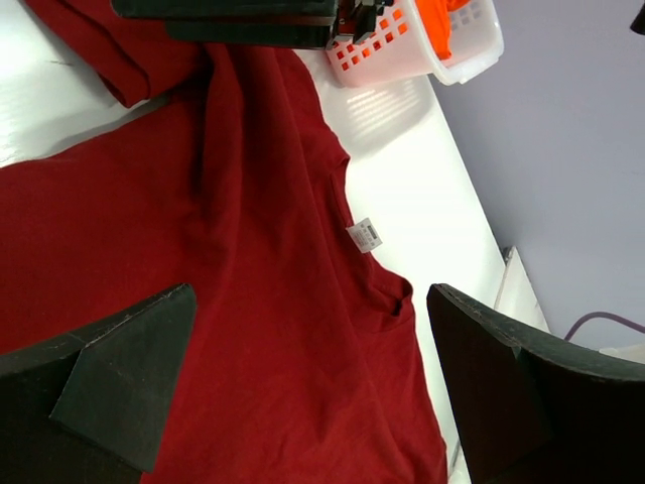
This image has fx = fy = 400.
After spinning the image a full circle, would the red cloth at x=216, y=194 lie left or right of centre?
left
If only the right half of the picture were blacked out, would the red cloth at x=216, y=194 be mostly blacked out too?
no
